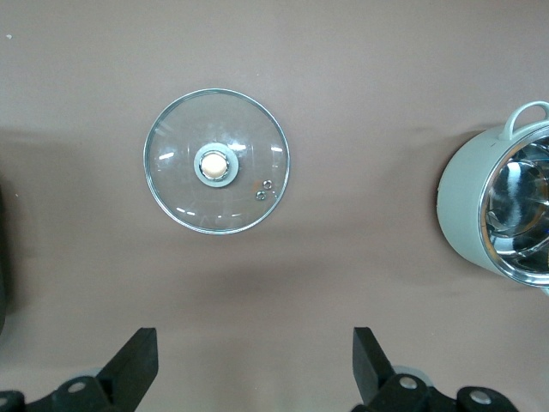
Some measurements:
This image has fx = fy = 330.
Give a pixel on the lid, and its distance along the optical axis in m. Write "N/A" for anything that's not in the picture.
(216, 163), 0.51 metres
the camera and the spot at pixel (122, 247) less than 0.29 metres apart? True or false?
False
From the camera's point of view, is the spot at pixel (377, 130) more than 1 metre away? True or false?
False
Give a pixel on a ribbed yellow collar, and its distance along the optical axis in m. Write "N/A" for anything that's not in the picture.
N/A
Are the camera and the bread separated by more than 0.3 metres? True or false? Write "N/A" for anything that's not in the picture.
N/A
